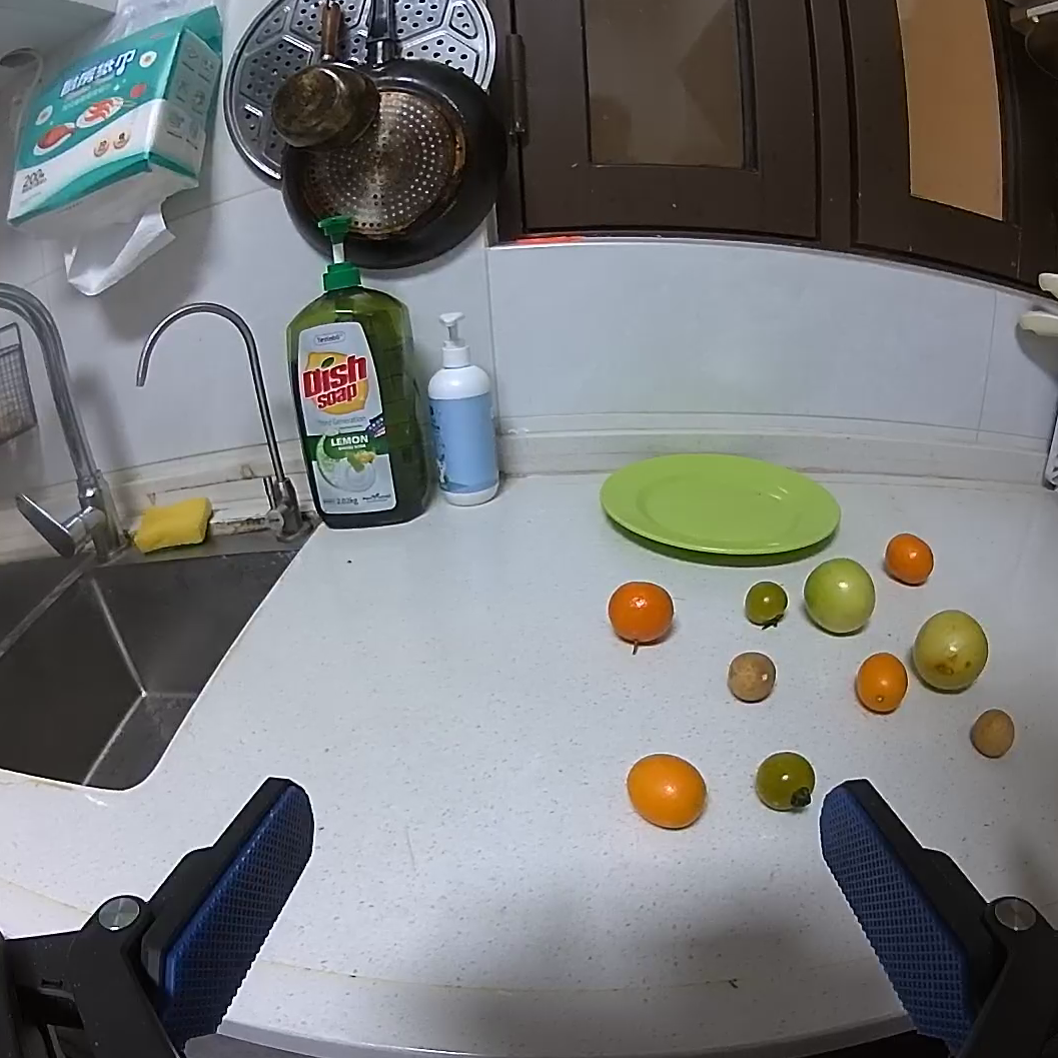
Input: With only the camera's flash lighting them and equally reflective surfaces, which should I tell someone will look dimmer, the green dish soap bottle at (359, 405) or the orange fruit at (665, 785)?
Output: The green dish soap bottle
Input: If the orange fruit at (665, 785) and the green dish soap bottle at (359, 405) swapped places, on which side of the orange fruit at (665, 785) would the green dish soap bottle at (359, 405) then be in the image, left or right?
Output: Right
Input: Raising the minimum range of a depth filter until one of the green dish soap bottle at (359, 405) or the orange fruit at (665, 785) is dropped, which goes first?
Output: The orange fruit
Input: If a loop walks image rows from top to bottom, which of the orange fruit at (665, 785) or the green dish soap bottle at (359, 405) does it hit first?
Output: The green dish soap bottle
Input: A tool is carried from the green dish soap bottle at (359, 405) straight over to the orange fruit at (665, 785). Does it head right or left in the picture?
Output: Right
